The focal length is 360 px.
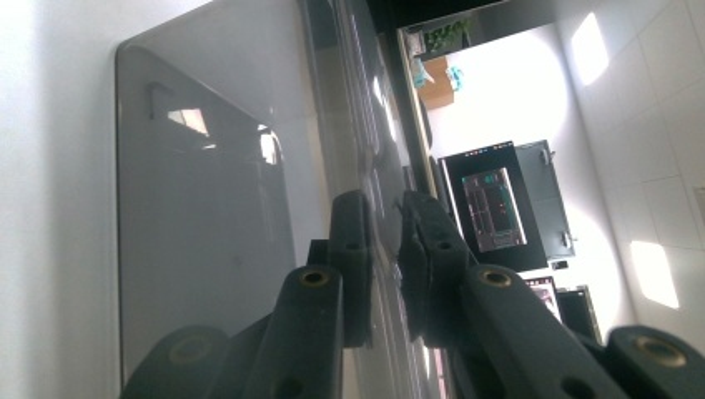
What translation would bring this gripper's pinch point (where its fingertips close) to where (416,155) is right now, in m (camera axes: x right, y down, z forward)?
(0.187, -0.138, 0.983)

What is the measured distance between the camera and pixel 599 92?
3580 millimetres

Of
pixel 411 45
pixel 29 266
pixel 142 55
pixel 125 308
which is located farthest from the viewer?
pixel 411 45

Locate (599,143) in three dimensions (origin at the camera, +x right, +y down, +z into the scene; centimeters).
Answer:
(258.5, -57.4, 374.5)

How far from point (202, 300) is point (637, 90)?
3994 mm

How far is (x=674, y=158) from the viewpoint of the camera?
9.423ft

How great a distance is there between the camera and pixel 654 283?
3384 mm

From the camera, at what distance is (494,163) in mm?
1709

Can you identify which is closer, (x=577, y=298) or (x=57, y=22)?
(x=57, y=22)

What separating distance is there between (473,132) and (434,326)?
436.1 cm

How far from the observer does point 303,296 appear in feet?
0.210

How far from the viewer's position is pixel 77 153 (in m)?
0.142

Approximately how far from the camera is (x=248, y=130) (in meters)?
0.272

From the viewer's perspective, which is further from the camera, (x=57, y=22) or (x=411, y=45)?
(x=411, y=45)

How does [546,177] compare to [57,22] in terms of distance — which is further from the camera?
[546,177]

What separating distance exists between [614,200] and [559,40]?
1836 mm

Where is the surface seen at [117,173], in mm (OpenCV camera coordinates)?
(-102, -11, 157)

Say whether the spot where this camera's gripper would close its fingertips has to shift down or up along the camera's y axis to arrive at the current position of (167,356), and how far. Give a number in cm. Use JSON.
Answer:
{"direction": "down", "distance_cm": 1.7}

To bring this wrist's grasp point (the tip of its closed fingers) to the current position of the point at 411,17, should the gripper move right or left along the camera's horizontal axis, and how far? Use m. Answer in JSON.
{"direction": "right", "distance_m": 0.186}

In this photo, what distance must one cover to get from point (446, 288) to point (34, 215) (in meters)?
0.138

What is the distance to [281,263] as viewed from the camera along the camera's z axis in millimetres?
274

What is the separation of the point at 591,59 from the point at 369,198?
4.477 metres

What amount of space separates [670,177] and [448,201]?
2455 mm

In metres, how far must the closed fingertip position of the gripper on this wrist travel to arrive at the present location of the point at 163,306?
0.114

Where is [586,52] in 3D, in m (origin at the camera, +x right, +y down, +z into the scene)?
(2.394, -1.497, 3.662)

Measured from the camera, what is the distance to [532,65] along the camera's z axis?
4.020 metres

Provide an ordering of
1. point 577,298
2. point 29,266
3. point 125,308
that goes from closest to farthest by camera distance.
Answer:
point 29,266 → point 125,308 → point 577,298
